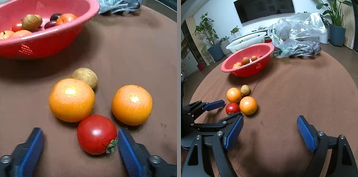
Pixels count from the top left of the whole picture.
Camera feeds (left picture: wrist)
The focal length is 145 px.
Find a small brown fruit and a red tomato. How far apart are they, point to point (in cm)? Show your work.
Small brown fruit: pixel (85, 77), depth ≈ 13.7 cm
Red tomato: pixel (97, 134), depth ≈ 10.0 cm
Gap across the image ≈ 4.5 cm
Depth gap = 13.7 - 10.0 = 3.7 cm
Distance = sqrt(gap across the image^2 + depth gap^2) = sqrt(4.5^2 + 3.7^2) = 5.8 cm
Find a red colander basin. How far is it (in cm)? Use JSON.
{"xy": [38, 47], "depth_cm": 15.0}
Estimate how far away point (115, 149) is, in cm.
11.7
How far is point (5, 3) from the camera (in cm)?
20.8
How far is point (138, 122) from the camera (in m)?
0.113
